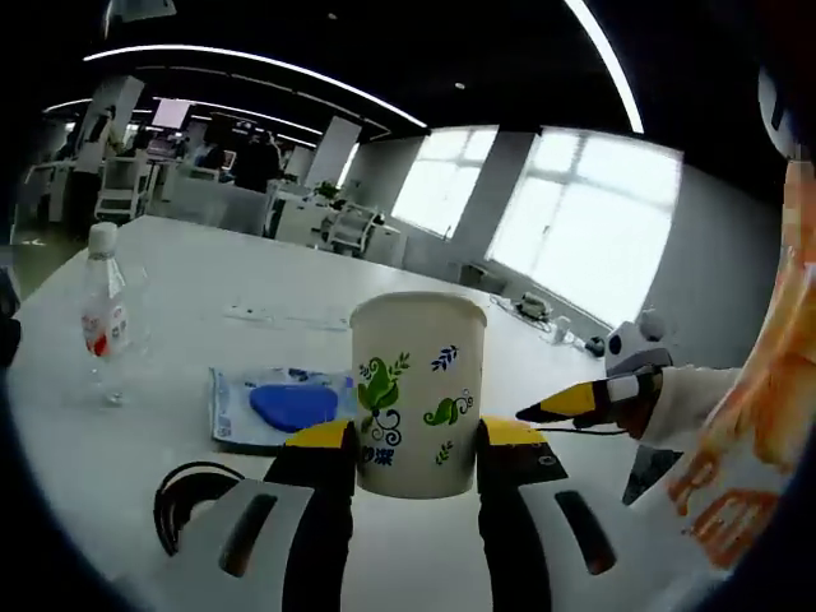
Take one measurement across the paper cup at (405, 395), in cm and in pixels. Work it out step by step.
True span ≈ 4.8 cm
Edge pixels: (357, 395), (480, 395)
Span in the image = 480 - 357 = 123 px
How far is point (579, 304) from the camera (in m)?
2.077
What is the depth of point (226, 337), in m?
0.327
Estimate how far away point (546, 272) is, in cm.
236.4
